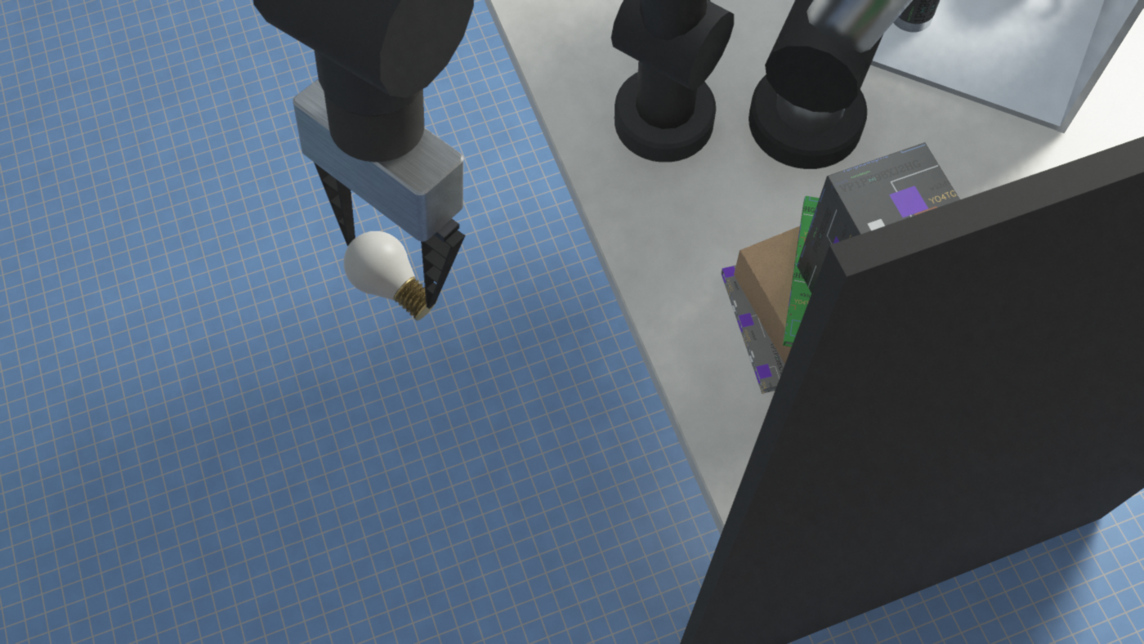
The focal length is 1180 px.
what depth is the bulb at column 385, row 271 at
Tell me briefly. About 0.93 metres.
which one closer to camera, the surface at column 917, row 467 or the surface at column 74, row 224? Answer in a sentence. Pretty sure it's the surface at column 917, row 467.
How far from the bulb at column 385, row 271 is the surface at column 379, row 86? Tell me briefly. Estimated: 0.28 metres.
